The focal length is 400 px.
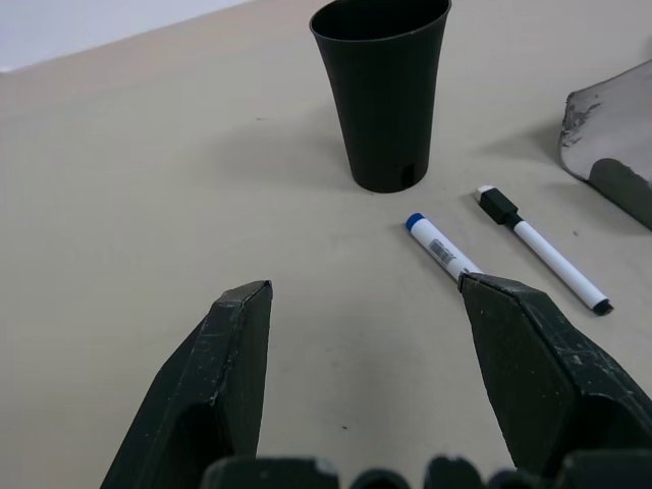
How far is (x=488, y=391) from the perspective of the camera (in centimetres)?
9.2

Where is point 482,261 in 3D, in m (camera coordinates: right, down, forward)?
(0.087, 0.008, 0.224)

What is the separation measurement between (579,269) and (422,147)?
0.113 metres

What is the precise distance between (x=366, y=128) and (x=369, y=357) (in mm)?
129

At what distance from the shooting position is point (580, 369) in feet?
0.207

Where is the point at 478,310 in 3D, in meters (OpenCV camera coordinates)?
(0.037, 0.016, 0.098)

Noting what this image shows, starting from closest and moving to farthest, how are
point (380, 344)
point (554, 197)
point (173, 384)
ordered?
point (173, 384) < point (380, 344) < point (554, 197)

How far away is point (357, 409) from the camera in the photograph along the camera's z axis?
16.9 cm

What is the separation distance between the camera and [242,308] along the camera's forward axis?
7.8 cm

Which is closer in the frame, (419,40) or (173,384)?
(173,384)

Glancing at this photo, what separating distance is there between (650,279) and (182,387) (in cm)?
23.5

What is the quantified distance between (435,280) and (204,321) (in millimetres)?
167

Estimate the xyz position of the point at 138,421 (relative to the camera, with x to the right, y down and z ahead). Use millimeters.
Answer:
(-28, 26, 60)

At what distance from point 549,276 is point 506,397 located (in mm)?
155

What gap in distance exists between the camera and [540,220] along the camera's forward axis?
0.777 feet

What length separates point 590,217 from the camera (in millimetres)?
234

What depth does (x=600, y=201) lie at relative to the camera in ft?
0.787

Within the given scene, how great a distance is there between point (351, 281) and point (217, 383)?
0.555ft

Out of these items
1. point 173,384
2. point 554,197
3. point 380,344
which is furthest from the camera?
point 554,197

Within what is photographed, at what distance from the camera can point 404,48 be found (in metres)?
0.197

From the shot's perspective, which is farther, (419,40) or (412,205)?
(412,205)

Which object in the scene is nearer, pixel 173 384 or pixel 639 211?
pixel 173 384

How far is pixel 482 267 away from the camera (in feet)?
0.727
